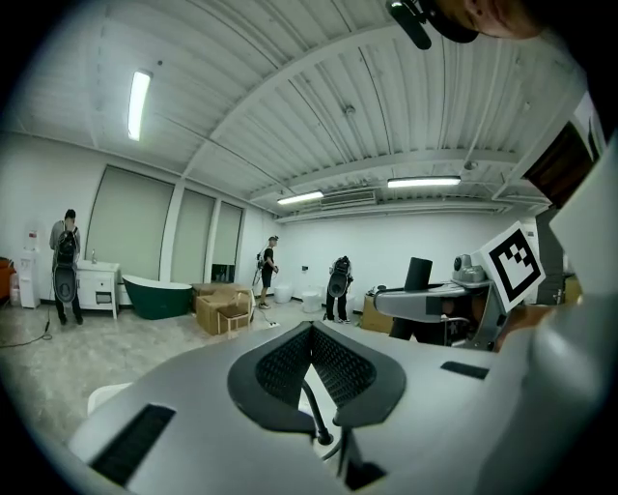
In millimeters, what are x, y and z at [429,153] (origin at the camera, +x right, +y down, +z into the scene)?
(1761, -1390, 1557)

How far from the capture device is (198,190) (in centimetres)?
275.2

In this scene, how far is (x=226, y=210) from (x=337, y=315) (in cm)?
373.3

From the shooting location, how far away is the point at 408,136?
144.6 centimetres

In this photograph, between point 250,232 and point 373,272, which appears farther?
point 250,232

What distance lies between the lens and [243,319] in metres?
2.153

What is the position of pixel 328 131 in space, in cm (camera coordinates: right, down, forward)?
(25.6, -154.2, 161.7)

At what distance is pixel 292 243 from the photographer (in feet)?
15.275

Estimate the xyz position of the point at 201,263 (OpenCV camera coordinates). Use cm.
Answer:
(-252.5, 37.2, 294.5)

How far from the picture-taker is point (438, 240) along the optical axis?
2.690m

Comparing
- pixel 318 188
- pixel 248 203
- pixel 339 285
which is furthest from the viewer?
pixel 248 203

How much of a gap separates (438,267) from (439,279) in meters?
0.284

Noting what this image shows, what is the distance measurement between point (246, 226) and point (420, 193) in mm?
4540

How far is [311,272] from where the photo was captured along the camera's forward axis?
4.177m

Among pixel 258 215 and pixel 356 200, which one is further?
pixel 258 215

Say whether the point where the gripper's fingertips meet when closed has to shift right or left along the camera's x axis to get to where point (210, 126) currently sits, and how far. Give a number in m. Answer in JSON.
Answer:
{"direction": "left", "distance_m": 1.385}

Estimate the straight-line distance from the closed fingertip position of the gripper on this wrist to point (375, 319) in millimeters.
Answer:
2953

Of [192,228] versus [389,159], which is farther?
[192,228]

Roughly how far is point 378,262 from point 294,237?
258.0 cm

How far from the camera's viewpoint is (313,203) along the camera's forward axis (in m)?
4.013

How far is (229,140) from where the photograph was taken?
5.837ft

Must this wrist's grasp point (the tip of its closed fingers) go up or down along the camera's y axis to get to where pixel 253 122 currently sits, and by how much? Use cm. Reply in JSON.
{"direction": "up", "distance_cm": 169.6}

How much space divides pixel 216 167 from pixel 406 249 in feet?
14.769

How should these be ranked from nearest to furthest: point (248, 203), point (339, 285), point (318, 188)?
point (339, 285) → point (318, 188) → point (248, 203)

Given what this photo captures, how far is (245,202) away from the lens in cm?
385.0

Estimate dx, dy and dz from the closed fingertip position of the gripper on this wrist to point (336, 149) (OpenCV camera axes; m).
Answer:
(0.410, -1.569, 1.871)

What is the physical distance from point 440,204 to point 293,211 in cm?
400.0
